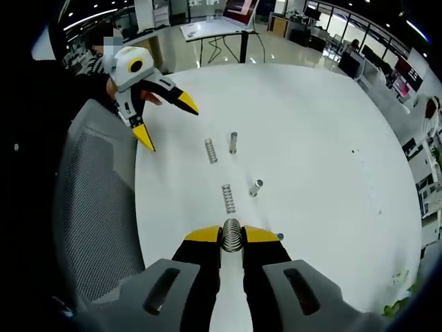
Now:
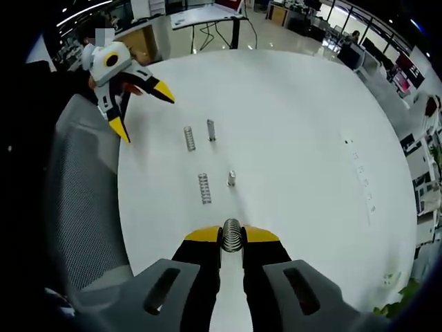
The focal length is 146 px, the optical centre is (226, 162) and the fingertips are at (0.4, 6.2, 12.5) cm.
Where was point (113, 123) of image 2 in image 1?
[137, 130]
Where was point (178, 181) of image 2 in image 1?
[201, 192]
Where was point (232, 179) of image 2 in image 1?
[257, 189]
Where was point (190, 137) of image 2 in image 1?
[212, 149]
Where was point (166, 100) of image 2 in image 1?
[190, 111]
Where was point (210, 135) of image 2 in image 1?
[231, 148]
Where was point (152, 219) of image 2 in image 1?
[174, 229]
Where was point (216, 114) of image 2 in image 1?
[235, 127]
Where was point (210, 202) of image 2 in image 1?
[234, 211]
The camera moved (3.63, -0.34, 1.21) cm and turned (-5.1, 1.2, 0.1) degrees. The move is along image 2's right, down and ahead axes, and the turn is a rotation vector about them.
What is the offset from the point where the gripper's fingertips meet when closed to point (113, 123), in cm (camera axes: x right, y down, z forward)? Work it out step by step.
In image 1: (137, 130)
Lens distortion: too large to triangulate
Depth ≈ 17.2 cm
Right of the camera ≈ -17.7 cm
Down from the camera ≈ -6.2 cm
Offset = (right, down, depth) - fingertips = (-17.7, -6.2, 17.2) - (0.4, 6.2, 12.5) = (-18.1, -12.4, 4.7) cm
Between the fingers? no
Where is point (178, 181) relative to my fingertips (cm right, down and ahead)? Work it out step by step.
In image 1: (201, 192)
Lens distortion: too large to triangulate
Depth ≈ 25.8 cm
Right of the camera ≈ -8.9 cm
Down from the camera ≈ 3.4 cm
Offset = (right, down, depth) - fingertips = (-8.9, 3.4, 25.8) - (0.4, 6.2, 12.5) = (-9.3, -2.8, 13.3) cm
Between the fingers? no
